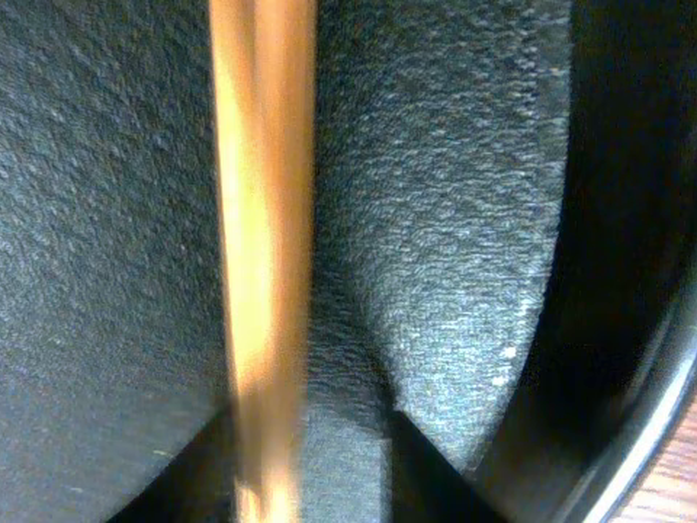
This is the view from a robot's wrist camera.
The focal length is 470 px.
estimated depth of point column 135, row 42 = 6.0 cm.
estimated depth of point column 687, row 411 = 11.4 cm.
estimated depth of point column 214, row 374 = 8.8 cm.
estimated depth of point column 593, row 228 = 8.0 cm.
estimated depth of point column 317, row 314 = 8.2 cm.
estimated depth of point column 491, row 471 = 10.6 cm.
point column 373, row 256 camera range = 7.9 cm.
